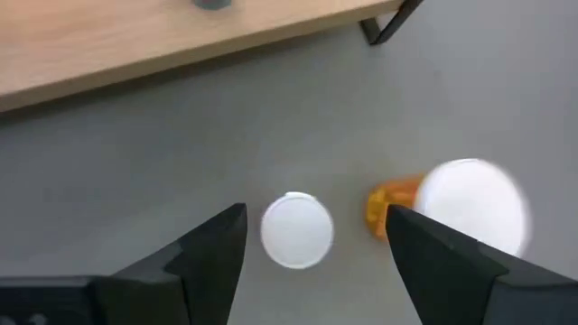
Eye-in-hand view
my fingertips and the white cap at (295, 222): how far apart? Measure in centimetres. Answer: 0.9
